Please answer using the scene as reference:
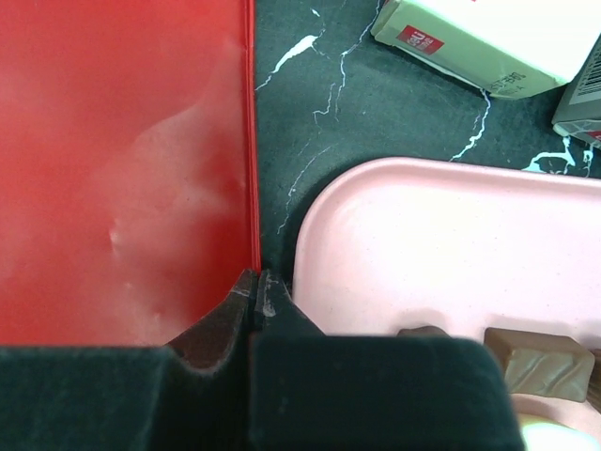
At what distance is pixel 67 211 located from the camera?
0.460 ft

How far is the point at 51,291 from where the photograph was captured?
0.143 metres

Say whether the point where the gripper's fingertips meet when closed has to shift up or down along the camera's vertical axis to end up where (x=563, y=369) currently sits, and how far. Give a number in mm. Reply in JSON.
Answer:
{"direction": "down", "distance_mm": 33}

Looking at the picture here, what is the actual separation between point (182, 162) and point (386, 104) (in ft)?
0.249

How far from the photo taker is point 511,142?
0.507ft

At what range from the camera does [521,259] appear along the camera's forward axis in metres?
0.158

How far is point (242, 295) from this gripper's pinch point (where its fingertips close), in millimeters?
37

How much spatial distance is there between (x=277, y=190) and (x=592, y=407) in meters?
0.153

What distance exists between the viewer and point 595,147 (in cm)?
15.8

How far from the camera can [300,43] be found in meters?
0.143

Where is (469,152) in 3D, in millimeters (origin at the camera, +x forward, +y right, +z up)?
(154, 62, 27)

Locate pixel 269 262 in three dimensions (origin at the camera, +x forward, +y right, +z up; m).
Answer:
(0.152, -0.012, -0.014)

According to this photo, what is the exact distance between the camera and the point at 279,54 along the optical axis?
5.64 inches

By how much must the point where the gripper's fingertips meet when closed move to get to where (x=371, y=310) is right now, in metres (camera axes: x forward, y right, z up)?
(0.006, 0.042, -0.013)

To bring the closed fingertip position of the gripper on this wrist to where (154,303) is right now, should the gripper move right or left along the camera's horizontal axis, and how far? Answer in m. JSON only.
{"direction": "left", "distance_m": 0.039}

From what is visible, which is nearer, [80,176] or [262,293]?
[262,293]

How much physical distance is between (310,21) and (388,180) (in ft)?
0.204

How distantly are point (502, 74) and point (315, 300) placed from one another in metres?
0.097

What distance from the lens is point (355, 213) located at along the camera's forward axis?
0.490 ft

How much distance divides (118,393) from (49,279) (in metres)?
0.136

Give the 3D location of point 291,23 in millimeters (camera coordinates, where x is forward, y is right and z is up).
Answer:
(142, -3, 70)

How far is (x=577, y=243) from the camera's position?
6.25 inches

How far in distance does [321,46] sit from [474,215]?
3.26 inches

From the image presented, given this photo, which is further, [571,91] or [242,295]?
[571,91]

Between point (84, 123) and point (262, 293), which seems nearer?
point (262, 293)
